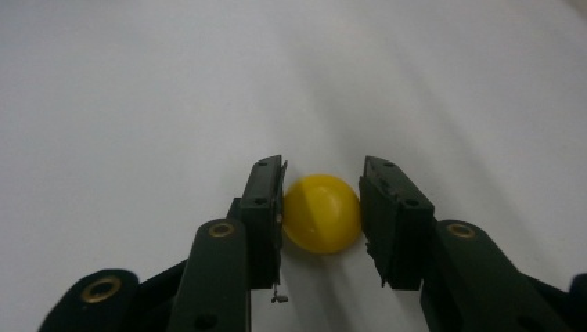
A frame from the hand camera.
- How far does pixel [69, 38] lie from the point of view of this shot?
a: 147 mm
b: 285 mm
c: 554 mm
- a: 147 mm
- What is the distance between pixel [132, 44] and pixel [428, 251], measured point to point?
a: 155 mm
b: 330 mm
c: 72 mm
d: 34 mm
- a: 155 mm
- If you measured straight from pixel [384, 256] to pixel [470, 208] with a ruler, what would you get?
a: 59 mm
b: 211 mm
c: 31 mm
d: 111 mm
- a: 59 mm
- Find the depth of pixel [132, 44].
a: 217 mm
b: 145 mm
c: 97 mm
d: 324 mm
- b: 145 mm
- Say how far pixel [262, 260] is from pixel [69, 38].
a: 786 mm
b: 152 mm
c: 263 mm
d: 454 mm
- b: 152 mm
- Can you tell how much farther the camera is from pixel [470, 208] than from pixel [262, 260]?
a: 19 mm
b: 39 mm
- b: 39 mm
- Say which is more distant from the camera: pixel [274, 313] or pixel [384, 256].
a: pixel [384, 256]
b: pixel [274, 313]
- b: pixel [274, 313]
